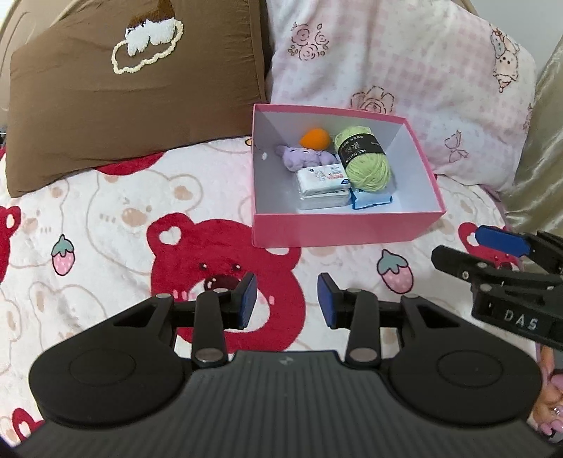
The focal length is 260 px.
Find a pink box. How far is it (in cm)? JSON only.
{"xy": [280, 224], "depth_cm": 32.4}
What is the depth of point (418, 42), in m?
0.342
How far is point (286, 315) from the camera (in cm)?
35.0
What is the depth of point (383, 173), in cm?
39.6
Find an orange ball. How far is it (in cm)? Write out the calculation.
Pixel: (317, 138)
Endpoints: (301, 139), (331, 139)
Size in the image = 331 − 301 = 30 px
Physical size ≈ 5.3 cm
Distance = focal length × physical size ÷ size in the image = 260 × 5.3 ÷ 30 = 45.9 cm
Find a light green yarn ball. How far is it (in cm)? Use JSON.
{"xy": [368, 171], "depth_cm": 39.2}
